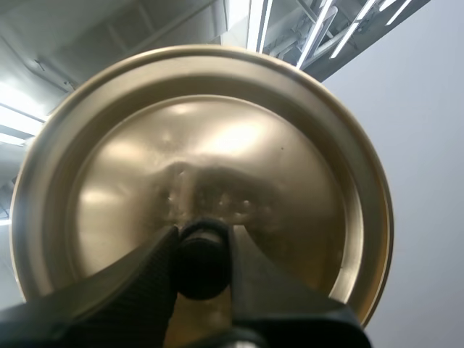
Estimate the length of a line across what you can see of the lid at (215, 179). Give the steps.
Physical size ~ 18.9 cm
Edge pixels: (23, 165), (388, 192)
Size in the image = sqrt((388 - 23)**2 + (192 - 165)**2) = 366 px
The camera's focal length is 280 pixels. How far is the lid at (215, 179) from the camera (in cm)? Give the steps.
Distance from the camera = focal length * physical size / size in the image = 280 * 18.9 / 366 = 14.5 cm
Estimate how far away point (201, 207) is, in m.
0.15
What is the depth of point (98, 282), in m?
0.07
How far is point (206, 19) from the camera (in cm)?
201.8
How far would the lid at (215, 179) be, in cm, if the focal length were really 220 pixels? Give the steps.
Distance from the camera = focal length * physical size / size in the image = 220 * 18.9 / 366 = 11.4 cm
